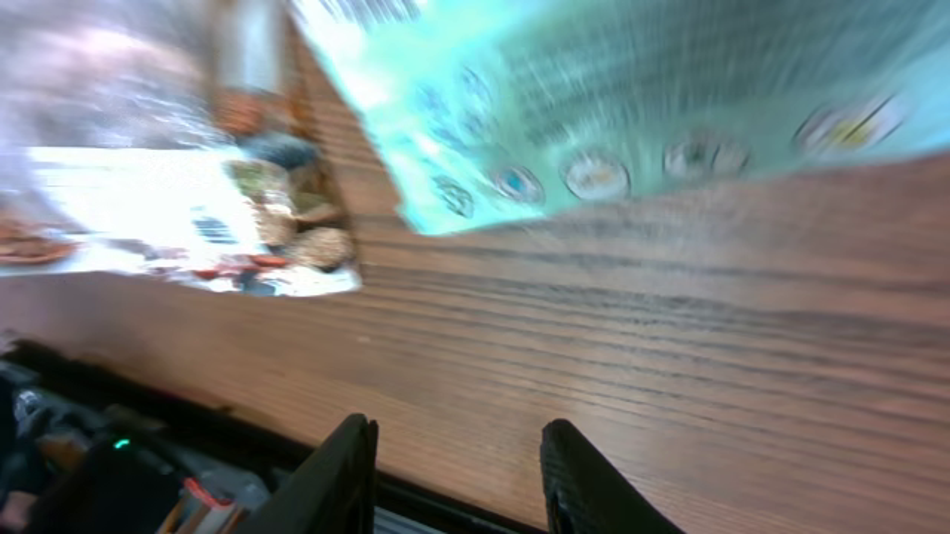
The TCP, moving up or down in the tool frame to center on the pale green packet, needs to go 61 mm up.
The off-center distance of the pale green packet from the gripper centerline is 13 mm right.
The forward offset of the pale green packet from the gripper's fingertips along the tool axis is 19 mm.
